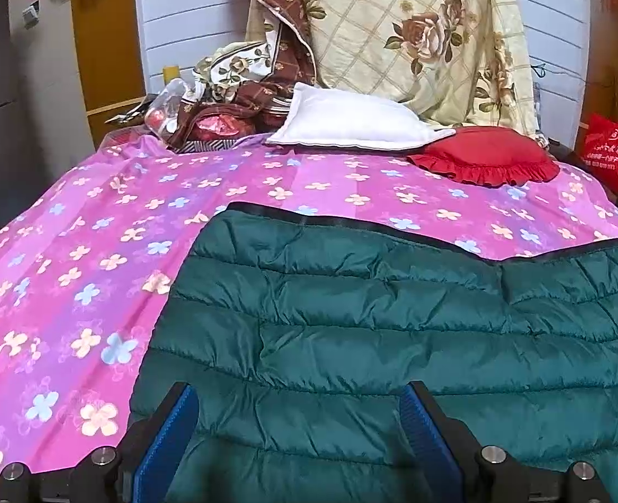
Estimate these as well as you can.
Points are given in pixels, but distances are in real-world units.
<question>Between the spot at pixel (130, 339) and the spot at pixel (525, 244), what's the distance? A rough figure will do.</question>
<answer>around 54 cm</answer>
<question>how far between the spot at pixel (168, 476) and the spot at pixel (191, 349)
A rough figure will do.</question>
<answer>around 11 cm</answer>
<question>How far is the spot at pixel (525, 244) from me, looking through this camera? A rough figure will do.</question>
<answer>around 45 cm</answer>
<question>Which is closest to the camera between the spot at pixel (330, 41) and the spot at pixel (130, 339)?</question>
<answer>the spot at pixel (130, 339)</answer>
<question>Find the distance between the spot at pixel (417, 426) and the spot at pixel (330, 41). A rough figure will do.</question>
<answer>around 111 cm</answer>
